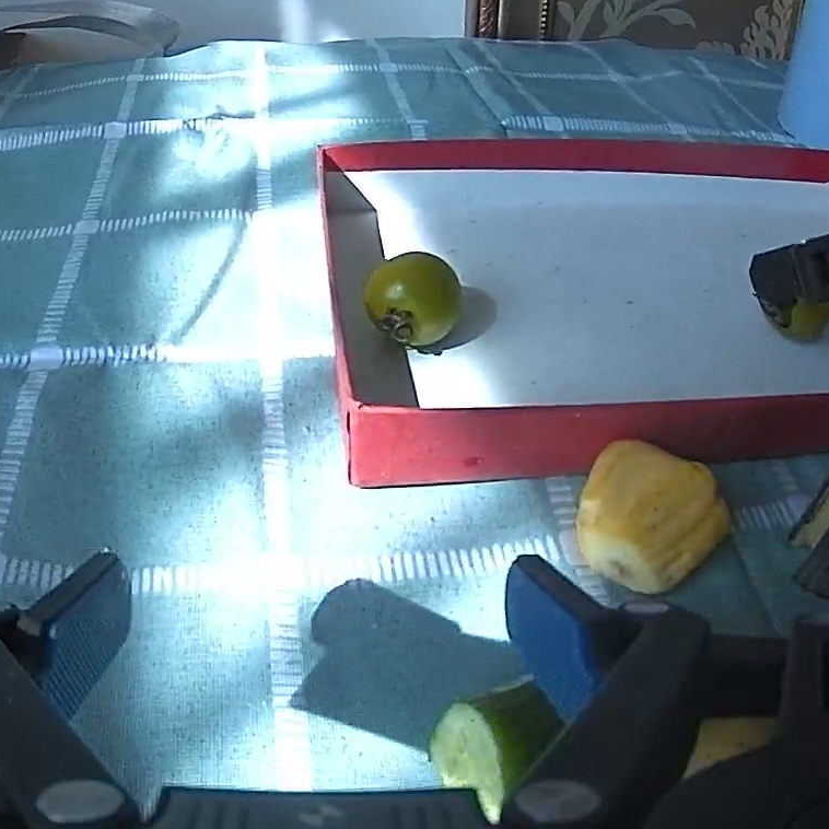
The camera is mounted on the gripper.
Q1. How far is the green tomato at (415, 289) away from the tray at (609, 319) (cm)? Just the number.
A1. 9.0

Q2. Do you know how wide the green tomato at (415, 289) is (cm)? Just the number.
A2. 3.4

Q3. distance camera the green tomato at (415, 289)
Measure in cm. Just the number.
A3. 28.7

